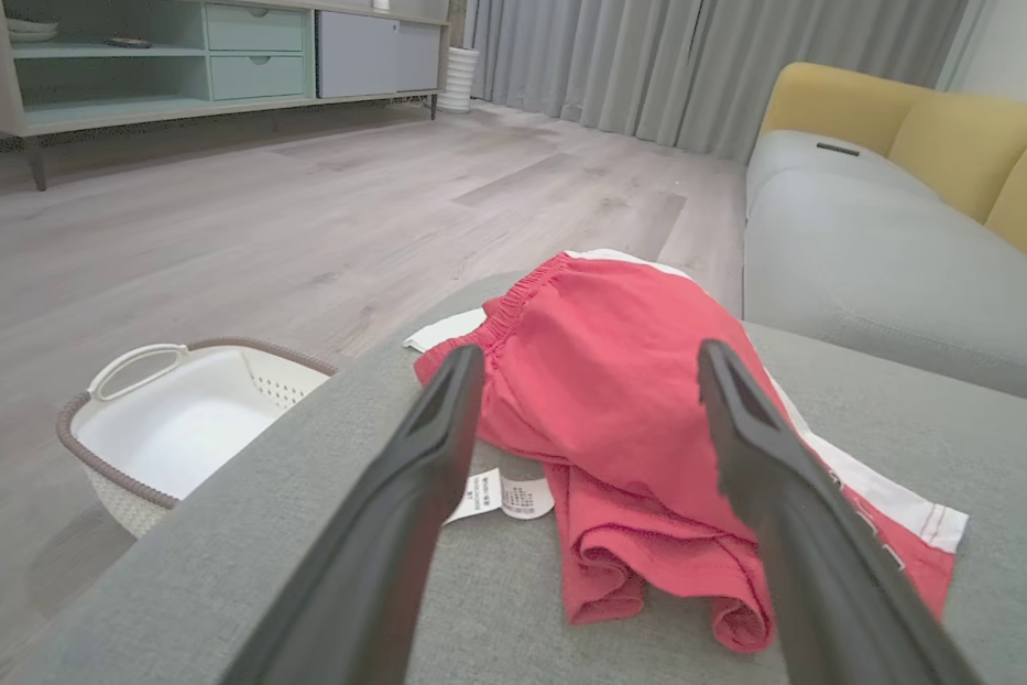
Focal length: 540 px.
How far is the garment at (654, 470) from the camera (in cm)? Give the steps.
Actual size ≈ 23.5 cm
Endpoints: (531, 273), (764, 647)
Size in the image = √((764 - 531)² + (647 - 273)²) = 441 px
Distance from the camera = focal length × actual size / size in the image = 540 × 23.5 / 441 = 28.8 cm
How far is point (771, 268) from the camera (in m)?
1.013
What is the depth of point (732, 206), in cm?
252.0
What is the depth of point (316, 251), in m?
1.308
